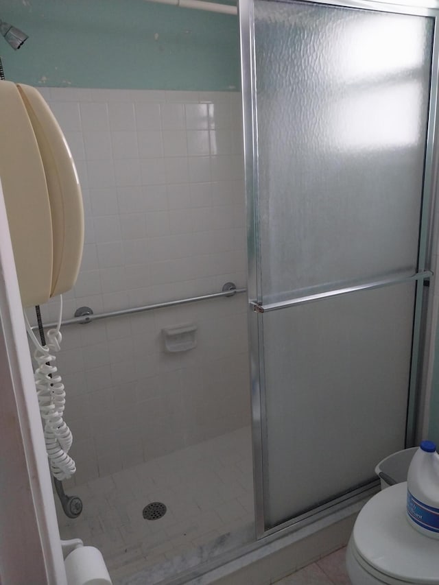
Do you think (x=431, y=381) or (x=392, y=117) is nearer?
(x=392, y=117)

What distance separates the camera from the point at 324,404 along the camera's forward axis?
5.42ft

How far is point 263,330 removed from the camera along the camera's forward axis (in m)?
1.45

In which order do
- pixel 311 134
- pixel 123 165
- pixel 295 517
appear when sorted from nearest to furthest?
1. pixel 311 134
2. pixel 295 517
3. pixel 123 165

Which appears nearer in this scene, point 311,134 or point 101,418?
point 311,134

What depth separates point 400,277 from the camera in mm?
1682

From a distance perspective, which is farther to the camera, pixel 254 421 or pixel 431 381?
pixel 431 381

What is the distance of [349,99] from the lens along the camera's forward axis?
1.40 m

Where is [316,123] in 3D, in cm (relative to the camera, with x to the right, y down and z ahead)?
(31, -54, 136)

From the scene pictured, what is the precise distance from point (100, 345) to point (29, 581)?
179cm

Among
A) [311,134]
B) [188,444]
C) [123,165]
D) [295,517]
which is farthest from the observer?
[188,444]

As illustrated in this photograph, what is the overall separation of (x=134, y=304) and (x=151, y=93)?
1.00m

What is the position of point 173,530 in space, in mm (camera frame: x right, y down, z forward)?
(-201, 1048, 1890)

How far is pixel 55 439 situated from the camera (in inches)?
43.9

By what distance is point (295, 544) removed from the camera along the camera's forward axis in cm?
164

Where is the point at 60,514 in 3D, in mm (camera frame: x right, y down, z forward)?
(-742, 1034, 1996)

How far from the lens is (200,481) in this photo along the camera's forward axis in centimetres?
219

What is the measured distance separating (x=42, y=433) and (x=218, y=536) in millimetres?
1514

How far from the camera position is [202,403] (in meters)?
2.47

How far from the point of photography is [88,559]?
57 cm

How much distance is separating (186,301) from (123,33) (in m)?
1.26

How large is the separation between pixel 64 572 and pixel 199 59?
7.05ft

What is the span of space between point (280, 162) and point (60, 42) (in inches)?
44.8
